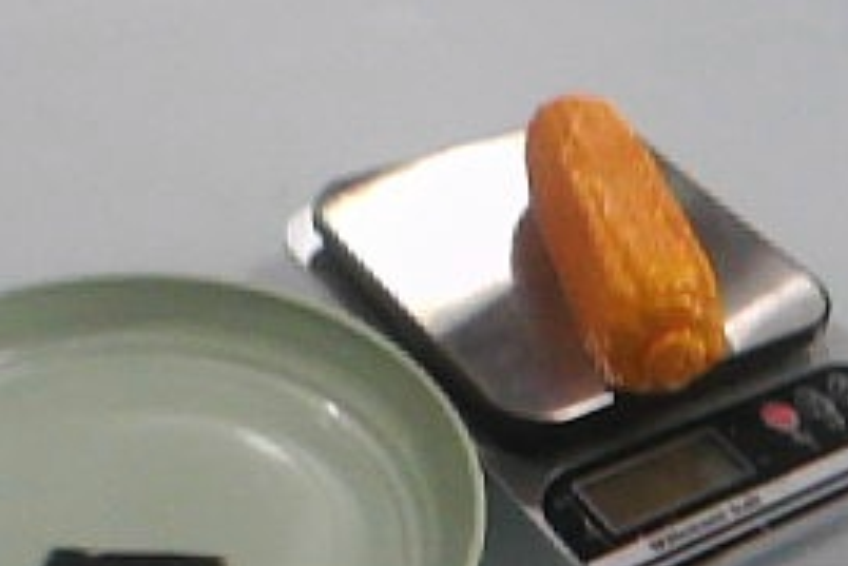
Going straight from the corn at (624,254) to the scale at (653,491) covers 7.0 cm.
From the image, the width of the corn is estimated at 4.3 cm.
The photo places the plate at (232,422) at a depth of 48.1 cm.
